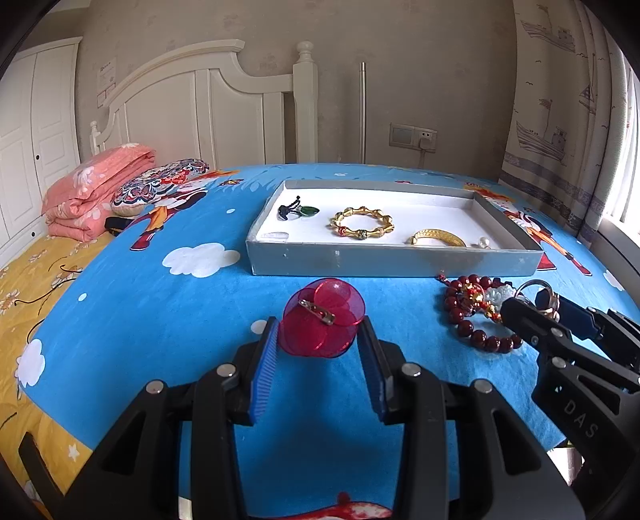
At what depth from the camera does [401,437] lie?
0.10 meters

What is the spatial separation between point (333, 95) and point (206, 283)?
0.85 meters

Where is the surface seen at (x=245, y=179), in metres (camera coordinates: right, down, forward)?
(-0.142, -0.164, 0.446)

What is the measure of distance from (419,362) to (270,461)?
10.2cm

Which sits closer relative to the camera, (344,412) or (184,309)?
(344,412)

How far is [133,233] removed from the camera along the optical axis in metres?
0.29

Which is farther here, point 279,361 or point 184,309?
point 184,309

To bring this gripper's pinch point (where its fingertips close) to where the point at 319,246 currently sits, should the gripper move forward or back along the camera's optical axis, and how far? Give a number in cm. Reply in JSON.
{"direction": "forward", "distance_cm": 5.5}

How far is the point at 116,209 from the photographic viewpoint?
56.3 cm

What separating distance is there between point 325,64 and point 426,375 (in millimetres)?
977

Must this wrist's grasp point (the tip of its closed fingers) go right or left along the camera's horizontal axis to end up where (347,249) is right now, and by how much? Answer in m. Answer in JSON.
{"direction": "right", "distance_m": 0.022}

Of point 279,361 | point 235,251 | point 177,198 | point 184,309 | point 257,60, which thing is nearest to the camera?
point 279,361

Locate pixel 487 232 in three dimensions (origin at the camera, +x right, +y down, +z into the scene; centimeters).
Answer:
(22.2, -4.1, 26.9)

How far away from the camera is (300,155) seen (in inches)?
33.01

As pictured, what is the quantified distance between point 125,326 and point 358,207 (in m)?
0.29

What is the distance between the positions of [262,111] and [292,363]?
927mm

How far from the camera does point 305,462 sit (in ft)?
0.29

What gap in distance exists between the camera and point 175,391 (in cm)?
6.9

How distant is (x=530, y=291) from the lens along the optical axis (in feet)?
0.58

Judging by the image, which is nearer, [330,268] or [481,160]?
[330,268]

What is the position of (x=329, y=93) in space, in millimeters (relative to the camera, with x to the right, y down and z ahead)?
(38, -623, 747)

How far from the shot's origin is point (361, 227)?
0.27 meters

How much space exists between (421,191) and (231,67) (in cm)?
90.5

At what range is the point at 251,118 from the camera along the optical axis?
810 millimetres

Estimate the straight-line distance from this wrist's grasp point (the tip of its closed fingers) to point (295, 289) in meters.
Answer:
0.07

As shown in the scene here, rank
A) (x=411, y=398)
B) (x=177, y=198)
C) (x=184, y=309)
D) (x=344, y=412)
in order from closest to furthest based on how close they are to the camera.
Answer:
1. (x=411, y=398)
2. (x=344, y=412)
3. (x=184, y=309)
4. (x=177, y=198)

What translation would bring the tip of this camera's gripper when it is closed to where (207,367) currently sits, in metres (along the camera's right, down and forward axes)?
(-0.069, 0.029, 0.002)
